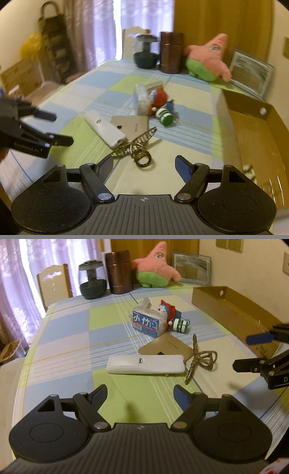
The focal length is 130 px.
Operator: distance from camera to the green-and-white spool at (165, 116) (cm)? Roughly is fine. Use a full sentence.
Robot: The camera is separated from the green-and-white spool at (165, 116) by 29 centimeters.
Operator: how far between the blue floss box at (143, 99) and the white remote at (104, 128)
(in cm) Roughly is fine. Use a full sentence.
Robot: The distance from the blue floss box at (143, 99) to the white remote at (104, 128) is 11 centimeters.
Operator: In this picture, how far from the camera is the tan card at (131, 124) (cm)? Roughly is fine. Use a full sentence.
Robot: The tan card at (131, 124) has a depth from the camera of 30 centimeters.
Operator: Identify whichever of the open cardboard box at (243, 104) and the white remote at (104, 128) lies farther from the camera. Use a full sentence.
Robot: Of the two, the open cardboard box at (243, 104) and the white remote at (104, 128), the farther is the open cardboard box.
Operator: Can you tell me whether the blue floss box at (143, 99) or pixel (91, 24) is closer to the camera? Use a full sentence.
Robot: Comparing the blue floss box at (143, 99) and pixel (91, 24), the smaller distance from the camera belongs to the blue floss box at (143, 99).
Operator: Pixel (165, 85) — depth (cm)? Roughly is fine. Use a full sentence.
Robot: Pixel (165, 85) has a depth from the camera of 47 centimeters.
